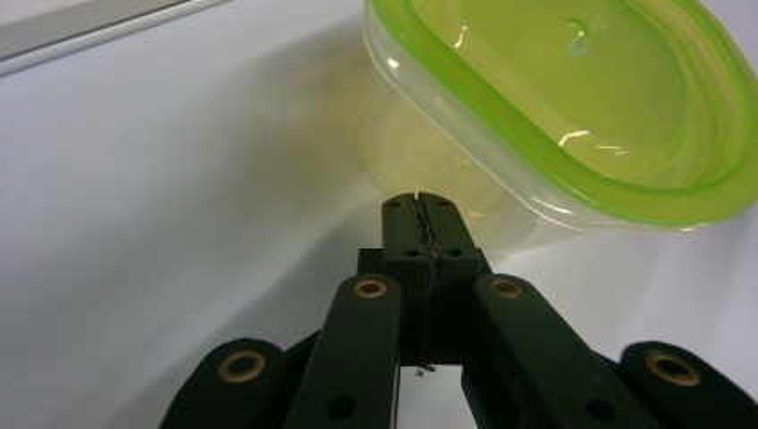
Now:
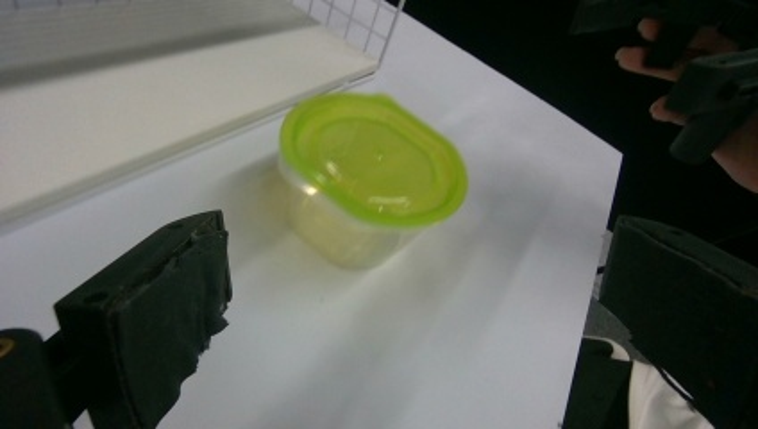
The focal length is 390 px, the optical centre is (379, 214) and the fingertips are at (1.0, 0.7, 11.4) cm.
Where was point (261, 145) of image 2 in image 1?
[321, 7]
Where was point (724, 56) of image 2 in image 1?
out of view
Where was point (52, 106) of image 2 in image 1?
out of view
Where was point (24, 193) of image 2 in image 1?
out of view
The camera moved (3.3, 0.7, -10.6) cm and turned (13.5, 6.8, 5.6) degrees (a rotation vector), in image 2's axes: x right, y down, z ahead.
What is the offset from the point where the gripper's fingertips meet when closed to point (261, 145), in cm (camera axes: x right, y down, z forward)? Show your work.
In image 1: (321, 7)
Lens distortion: small
With the camera's turn undone = (321, 7) rotated by (-13.5, -6.8, -5.6) degrees = (265, 118)
Shift in y = 118 - 145 = -27 px
Pixels from centre = 118 - 214 = -96 px
Depth = (focal length · move down - pixels from centre · move ahead) / shift = (390 · 0.7 - (-96) · (-10.6)) / (-27) = (273 - 1017.6) / (-27) = -744.6 / (-27) = 27.6 cm
Right of the camera = (x - centre x) · depth / focal length = (261 - 379) · 27.6 / 390 = -8.4 cm
Down from the camera = (y - centre y) · depth / focal length = (145 - 214) · 27.6 / 390 = -4.9 cm
Offset = (right, down, depth) - fingertips = (-8.4, -4.9, 27.6) - (1.0, 0.7, 11.4) = (-9.4, -5.6, 16.2) cm
If I closed now, would that point be between the fingertips? no
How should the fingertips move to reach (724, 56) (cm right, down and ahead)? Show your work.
In image 1: out of view, so can't triangulate
Estimated depth ≈ 16.1 cm
Right of the camera ≈ 14.4 cm
Down from the camera ≈ -6.6 cm
Offset = (right, down, depth) - fingertips = (14.4, -6.6, 16.1) - (1.0, 0.7, 11.4) = (13.4, -7.3, 4.7) cm
If I closed now, would that point be between the fingertips? no
